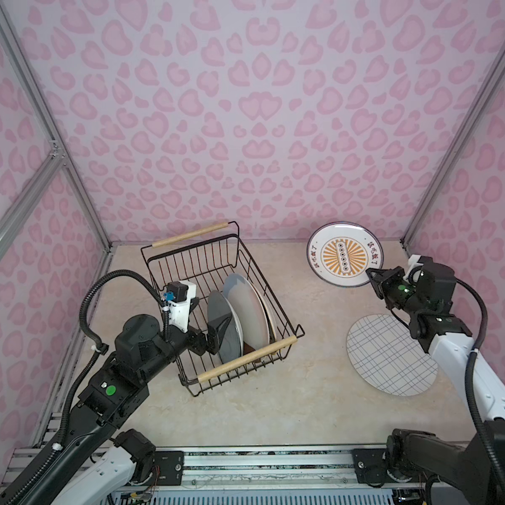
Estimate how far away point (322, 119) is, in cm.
91.3
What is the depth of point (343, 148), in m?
0.981
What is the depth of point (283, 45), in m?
0.784
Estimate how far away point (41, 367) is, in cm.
88.3
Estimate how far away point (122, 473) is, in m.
0.608
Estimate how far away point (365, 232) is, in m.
0.863
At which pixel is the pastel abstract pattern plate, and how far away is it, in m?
(249, 304), 0.814 m
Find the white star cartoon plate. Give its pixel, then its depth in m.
(271, 327), 0.784 m
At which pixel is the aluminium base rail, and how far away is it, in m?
(285, 468), 0.756 m
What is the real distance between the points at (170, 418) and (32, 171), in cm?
75.7
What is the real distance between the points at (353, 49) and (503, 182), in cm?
52.0
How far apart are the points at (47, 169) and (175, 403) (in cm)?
73.0
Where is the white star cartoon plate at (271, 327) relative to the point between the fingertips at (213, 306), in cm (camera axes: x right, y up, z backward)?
13.4, -6.4, -10.5
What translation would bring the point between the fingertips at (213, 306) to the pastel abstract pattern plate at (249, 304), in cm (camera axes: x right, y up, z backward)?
8.0, -0.9, -13.4
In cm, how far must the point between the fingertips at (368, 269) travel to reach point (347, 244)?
9.0
